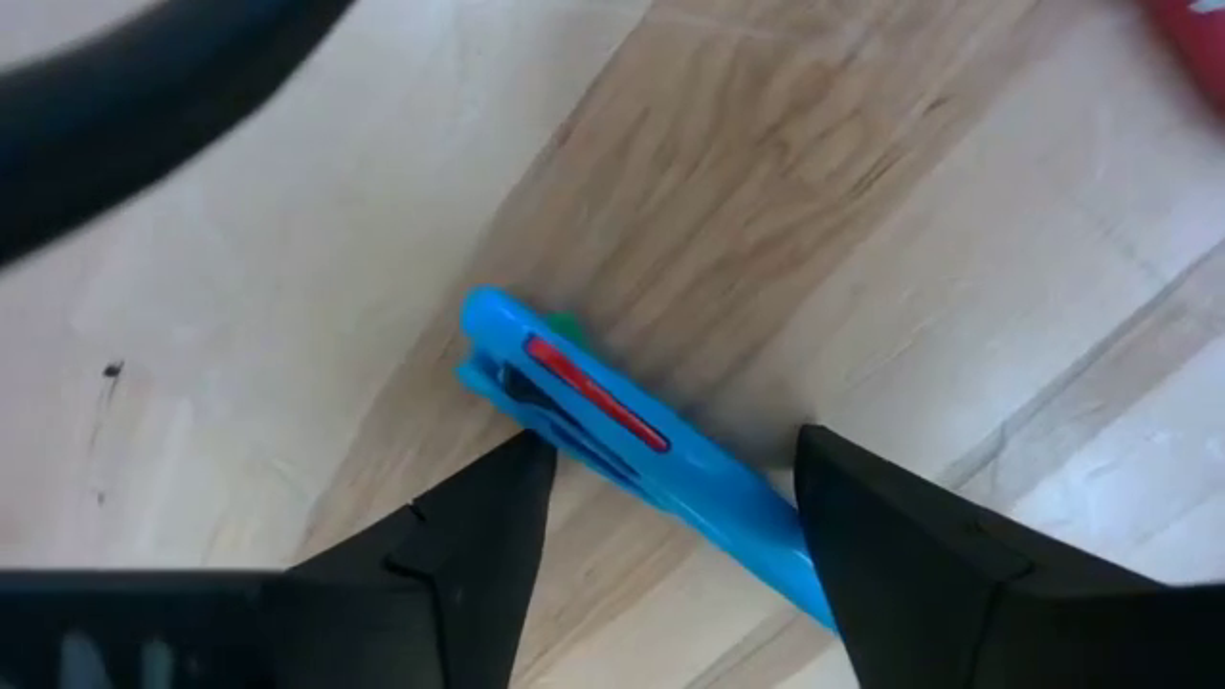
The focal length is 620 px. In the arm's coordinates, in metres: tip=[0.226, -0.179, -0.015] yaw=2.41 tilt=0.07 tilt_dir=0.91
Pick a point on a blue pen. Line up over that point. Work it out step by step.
Blue pen: at (630, 450)
Spot straight below the gripper: (673, 458)
Gap right in the image: about -0.008 m
Gap up in the image: about 0.009 m
Image right, in the arm's axes = (cos(yaw), sin(yaw)) = (cos(2.41), sin(2.41)) = (-0.744, 0.668)
Image up, in the arm's axes = (-sin(yaw), cos(yaw)) = (-0.668, -0.744)
Move = gap right * image right + gap up * image up = -0.008 * (-0.744, 0.668) + 0.009 * (-0.668, -0.744) = (0.000, -0.012) m
Goal = tip + move = (0.226, -0.179) + (0.000, -0.012) = (0.226, -0.191) m
Length of the move = sqrt(0.000^2 + (-0.012)^2) = 0.012 m
Lined up before moving (within 0.02 m)? 0.012 < 0.02, so yes
